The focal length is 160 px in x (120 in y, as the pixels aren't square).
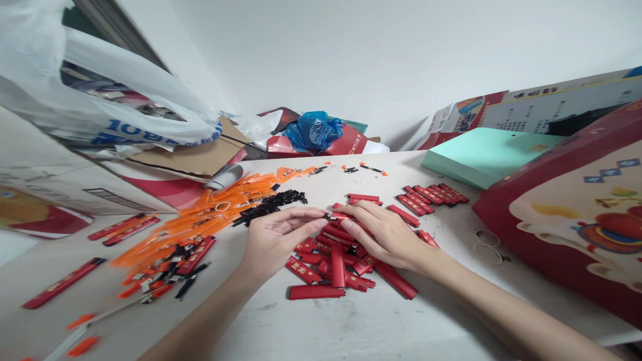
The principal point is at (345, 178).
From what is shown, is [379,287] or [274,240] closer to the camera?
[274,240]

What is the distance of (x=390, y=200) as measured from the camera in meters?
0.380

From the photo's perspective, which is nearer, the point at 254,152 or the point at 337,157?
the point at 337,157

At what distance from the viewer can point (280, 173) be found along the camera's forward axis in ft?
1.566

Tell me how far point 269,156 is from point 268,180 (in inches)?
15.73

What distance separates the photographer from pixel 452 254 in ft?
0.925

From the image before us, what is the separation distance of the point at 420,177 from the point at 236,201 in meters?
0.492

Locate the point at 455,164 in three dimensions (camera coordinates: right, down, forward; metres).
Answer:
(0.284, -0.049, 0.409)

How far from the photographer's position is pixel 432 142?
3.052 ft

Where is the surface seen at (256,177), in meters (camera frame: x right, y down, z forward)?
(-0.254, -0.008, 0.451)

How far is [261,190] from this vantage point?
41.2cm

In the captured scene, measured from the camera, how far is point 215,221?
0.334 metres

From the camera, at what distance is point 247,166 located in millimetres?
482

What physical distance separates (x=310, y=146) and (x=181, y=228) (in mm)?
567

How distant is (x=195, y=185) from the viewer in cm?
37.4

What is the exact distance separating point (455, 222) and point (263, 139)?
81.0 cm

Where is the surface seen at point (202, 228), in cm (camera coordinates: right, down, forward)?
(-28.6, 13.1, 31.5)

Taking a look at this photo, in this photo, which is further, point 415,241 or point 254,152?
point 254,152

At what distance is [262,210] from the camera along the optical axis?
1.159 feet

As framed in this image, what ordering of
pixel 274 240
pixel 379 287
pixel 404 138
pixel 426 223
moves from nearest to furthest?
pixel 274 240 → pixel 379 287 → pixel 426 223 → pixel 404 138

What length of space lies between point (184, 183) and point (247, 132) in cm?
45.3

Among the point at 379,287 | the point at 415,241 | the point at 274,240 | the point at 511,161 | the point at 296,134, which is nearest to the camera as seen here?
the point at 274,240

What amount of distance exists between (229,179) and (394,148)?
1217 millimetres
